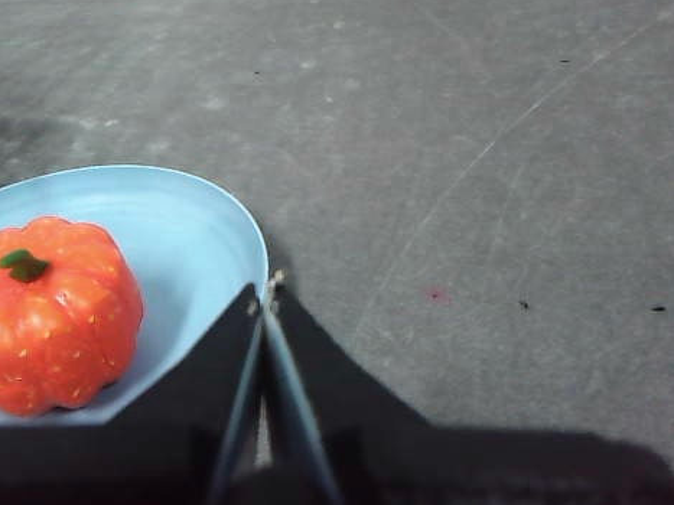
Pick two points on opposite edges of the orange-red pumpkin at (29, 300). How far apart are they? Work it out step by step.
Actual span ~ 7.9 cm
Endpoints: (4, 228), (66, 407)
Apparent span = sqrt((66 - 4)**2 + (407 - 228)**2) = 189 px
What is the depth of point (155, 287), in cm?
31.4
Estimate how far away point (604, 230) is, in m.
0.31
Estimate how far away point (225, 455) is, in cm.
8.1
